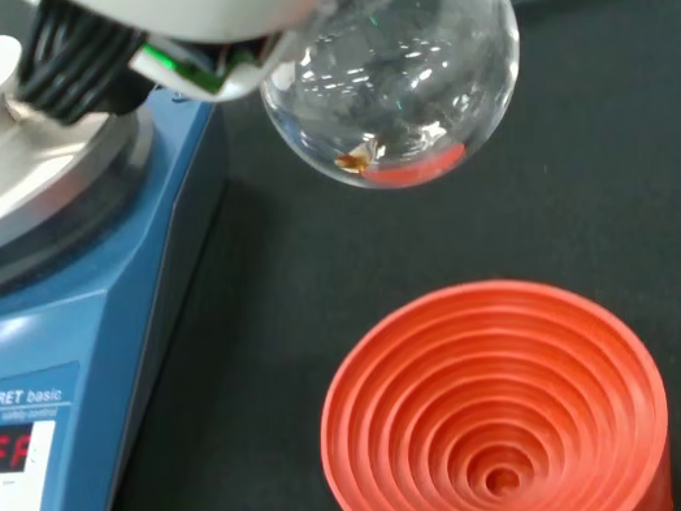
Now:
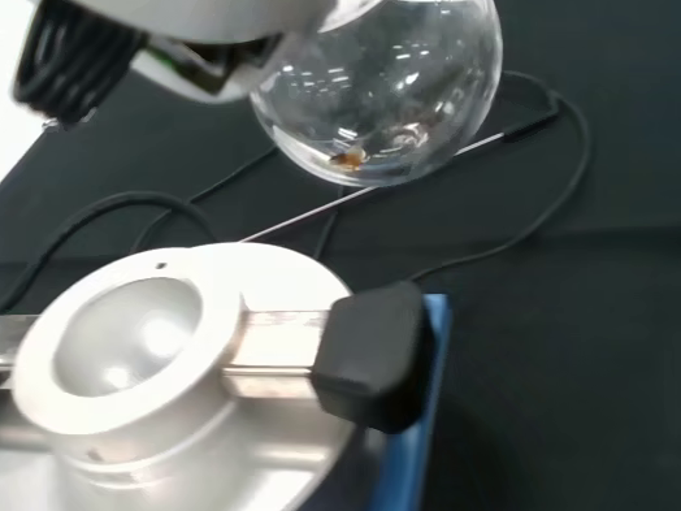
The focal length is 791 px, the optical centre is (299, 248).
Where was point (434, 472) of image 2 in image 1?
[216, 222]
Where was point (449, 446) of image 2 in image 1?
[228, 205]
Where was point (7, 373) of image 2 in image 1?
out of view
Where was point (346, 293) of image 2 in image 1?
hidden
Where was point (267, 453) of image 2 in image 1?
[42, 154]
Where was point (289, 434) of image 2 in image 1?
[59, 142]
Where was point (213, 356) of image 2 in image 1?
out of view
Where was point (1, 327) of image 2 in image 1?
out of view
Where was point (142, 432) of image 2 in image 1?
out of view
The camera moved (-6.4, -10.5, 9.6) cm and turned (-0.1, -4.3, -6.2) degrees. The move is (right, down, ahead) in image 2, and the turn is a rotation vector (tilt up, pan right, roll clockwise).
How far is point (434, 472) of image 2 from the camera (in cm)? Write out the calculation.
Same point in image 1: (216, 222)
Lens distortion: small
With the camera's turn undone = (216, 222) rotated by (0.1, 4.3, 6.2) degrees = (279, 215)
Parallax in y = 215 - 472 = -257 px
Pixels from centre = 215 - 248 = -33 px
Depth = (focal length * move down - pixels from centre * move ahead) / parallax = (791 * (-10.5) - (-33) * 9.6) / (-257) = (-8305.5 - (-316.8)) / (-257) = -7988.7 / (-257) = 31.1 cm
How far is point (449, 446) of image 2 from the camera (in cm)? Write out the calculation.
Same point in image 1: (228, 205)
Lens distortion: small
With the camera's turn undone = (228, 205) rotated by (0.1, 4.3, 6.2) degrees = (293, 200)
Parallax in y = 200 - 446 = -246 px
Pixels from centre = 200 - 248 = -48 px
Depth = (focal length * move down - pixels from centre * move ahead) / parallax = (791 * (-10.5) - (-48) * 9.6) / (-246) = (-8305.5 - (-460.8)) / (-246) = -7844.7 / (-246) = 31.9 cm
